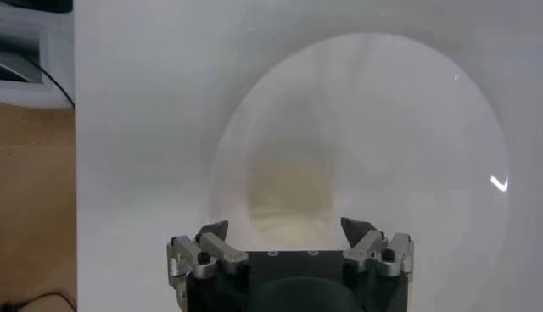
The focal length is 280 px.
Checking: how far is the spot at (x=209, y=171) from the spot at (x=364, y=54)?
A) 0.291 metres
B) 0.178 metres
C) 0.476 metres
B
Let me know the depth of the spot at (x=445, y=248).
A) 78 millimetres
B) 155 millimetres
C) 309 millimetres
C
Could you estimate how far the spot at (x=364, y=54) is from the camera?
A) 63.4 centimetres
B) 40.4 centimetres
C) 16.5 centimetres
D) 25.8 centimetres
D
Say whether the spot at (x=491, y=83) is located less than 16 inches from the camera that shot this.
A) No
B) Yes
B
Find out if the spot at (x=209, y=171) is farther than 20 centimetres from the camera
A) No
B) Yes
B
